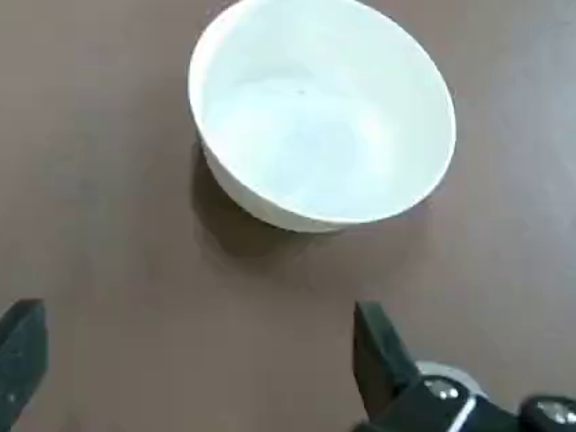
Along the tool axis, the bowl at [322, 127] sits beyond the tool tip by 4.2 inches.
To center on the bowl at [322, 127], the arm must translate right.
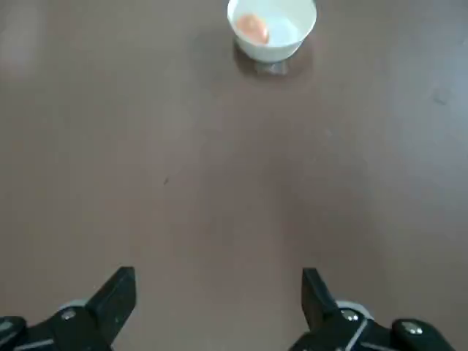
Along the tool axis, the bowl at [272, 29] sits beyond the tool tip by 11.1 inches.
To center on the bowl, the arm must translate right.
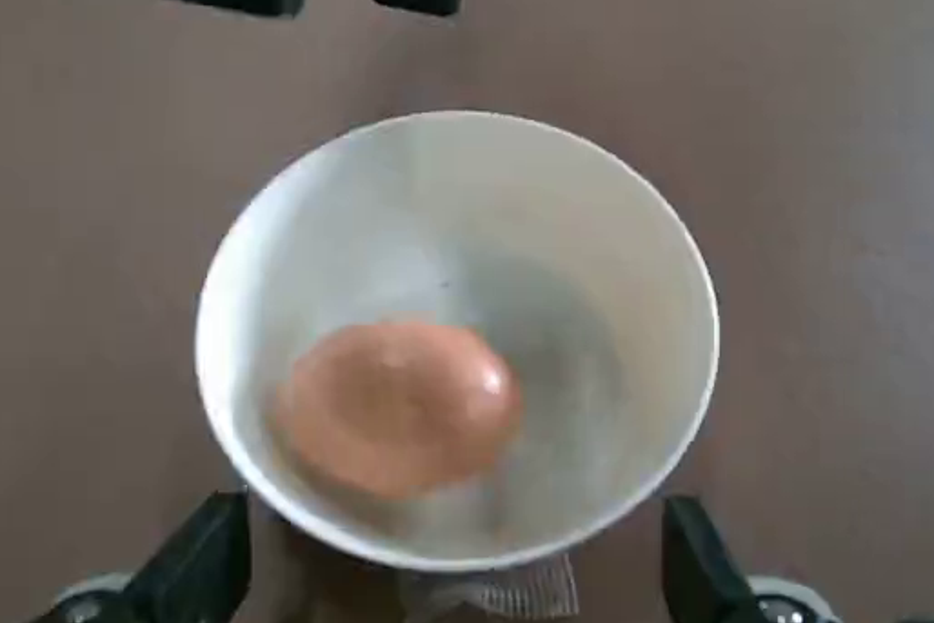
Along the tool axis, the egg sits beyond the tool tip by 0.4 inches.
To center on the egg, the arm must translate left.
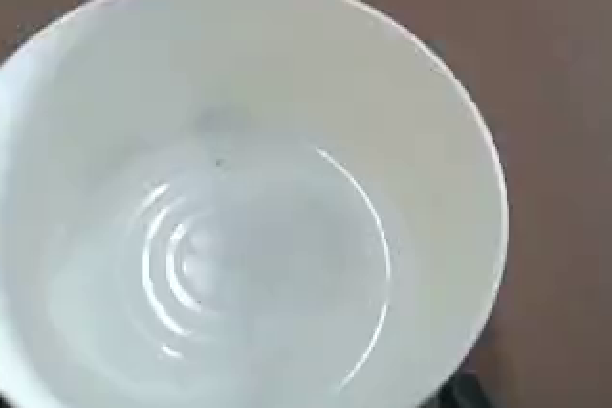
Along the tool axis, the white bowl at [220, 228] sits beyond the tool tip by 0.9 inches.
